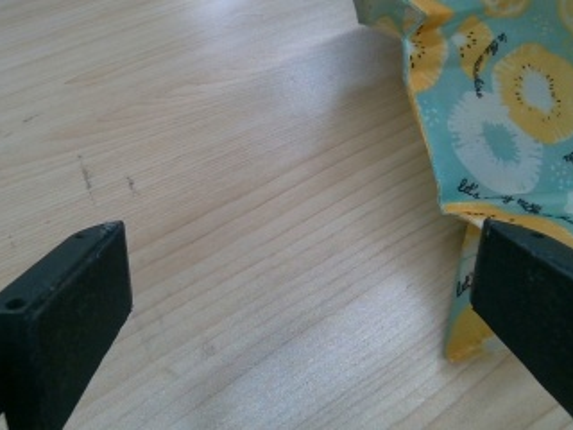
Prompt: What's the camera depth reading for the spot at pixel (557, 117)?
Response: 169 millimeters

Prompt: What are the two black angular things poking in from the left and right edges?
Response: They are the fingers of a gripper.

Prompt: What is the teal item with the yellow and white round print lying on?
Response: A pale wood-grain surface

Prompt: Roughly how far is the spot at pixel (557, 117) from the spot at pixel (427, 24) in the actual scene?
Response: 68 millimeters

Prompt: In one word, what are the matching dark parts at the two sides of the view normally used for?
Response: Gripping

